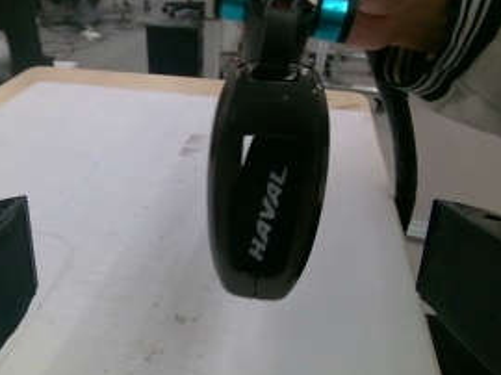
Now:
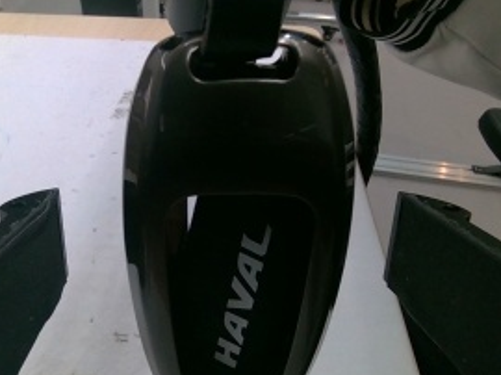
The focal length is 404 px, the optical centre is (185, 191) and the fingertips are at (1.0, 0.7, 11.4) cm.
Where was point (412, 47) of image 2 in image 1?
[435, 97]
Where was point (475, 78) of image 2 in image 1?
[493, 126]
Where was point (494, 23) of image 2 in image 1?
out of view
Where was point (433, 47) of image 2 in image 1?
[452, 98]
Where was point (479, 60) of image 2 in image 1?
[491, 109]
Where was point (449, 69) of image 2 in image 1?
[469, 117]
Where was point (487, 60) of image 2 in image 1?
[498, 109]
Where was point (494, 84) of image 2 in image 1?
out of view
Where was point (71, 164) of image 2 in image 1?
[144, 187]
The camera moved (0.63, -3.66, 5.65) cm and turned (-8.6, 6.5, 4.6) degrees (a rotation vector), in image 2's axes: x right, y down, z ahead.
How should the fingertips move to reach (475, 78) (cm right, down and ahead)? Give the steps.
In image 1: (493, 126)
Lens distortion: small
With the camera's turn undone = (493, 126) rotated by (8.6, -6.5, -4.6) degrees = (428, 47)
Disparity in x = 428 − 475 = -47 px
Pixels from centre = 428 − 185 = 243 px
Depth = (focal length × move right − pixels from centre × move ahead) ÷ disparity = (404 × 0.63 − 243 × 5.65) ÷ (-47) = (254.52 − 1372.95) ÷ (-47) = -1118.43 ÷ (-47) = 23.8 cm
Right of the camera ≈ 17.3 cm
Down from the camera ≈ -6.7 cm
Offset = (right, down, depth) − fingertips = (17.3, -6.7, 23.8) − (1.0, 0.7, 11.4) = (16.3, -7.4, 12.4) cm
Between the fingers? no
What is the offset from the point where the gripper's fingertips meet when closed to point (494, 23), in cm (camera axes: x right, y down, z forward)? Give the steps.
In image 1: out of view, so can't triangulate
Depth by eye ≈ 21.1 cm
Right of the camera ≈ 16.3 cm
Down from the camera ≈ -8.9 cm
Offset = (right, down, depth) − fingertips = (16.3, -8.9, 21.1) − (1.0, 0.7, 11.4) = (15.3, -9.6, 9.7) cm
Between the fingers? no
